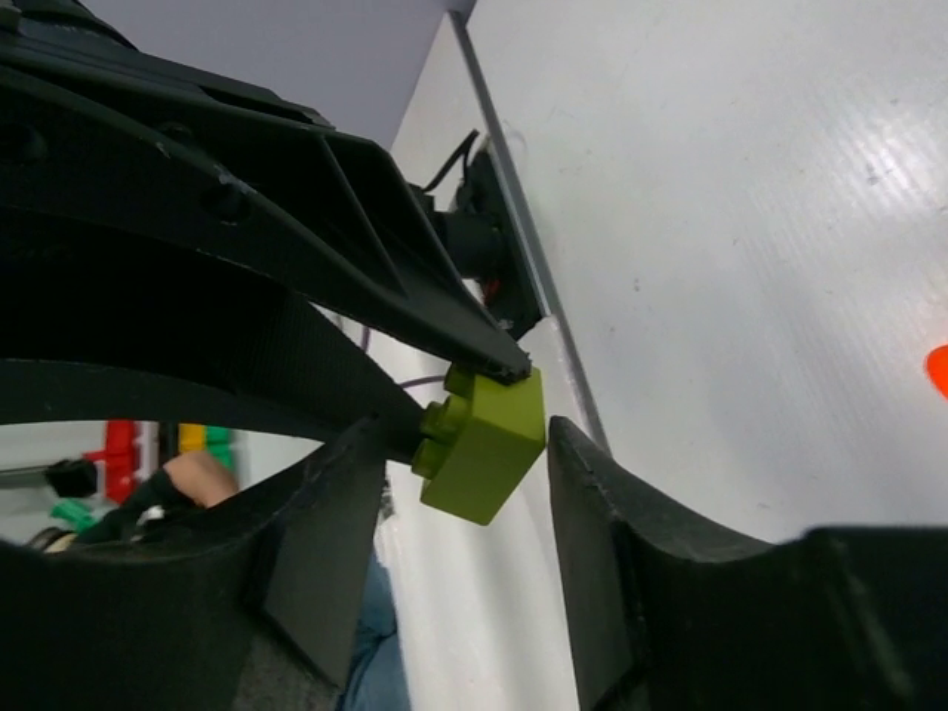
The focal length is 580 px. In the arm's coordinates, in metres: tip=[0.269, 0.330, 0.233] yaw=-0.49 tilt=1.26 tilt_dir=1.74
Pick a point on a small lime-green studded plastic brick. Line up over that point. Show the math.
Small lime-green studded plastic brick: at (485, 436)
Going straight down, the gripper lands at: (465, 424)
Gap right in the image ≈ 0.016 m
Gap up in the image ≈ 0.000 m
Image right, in the arm's axes = (cos(yaw), sin(yaw)) = (cos(-0.49), sin(-0.49)) = (0.882, -0.471)
Image up, in the arm's axes = (-sin(yaw), cos(yaw)) = (0.471, 0.882)
Move = gap right × image right + gap up × image up = 0.016 × (0.882, -0.471) + 0.000 × (0.471, 0.882) = (0.014, -0.008) m
Goal = tip + move = (0.269, 0.330) + (0.014, -0.008) = (0.283, 0.322) m
Distance to move = √(0.014² + (-0.008)²) = 0.016 m
Lined up already (within 0.02 m)? 0.016 < 0.02, so yes
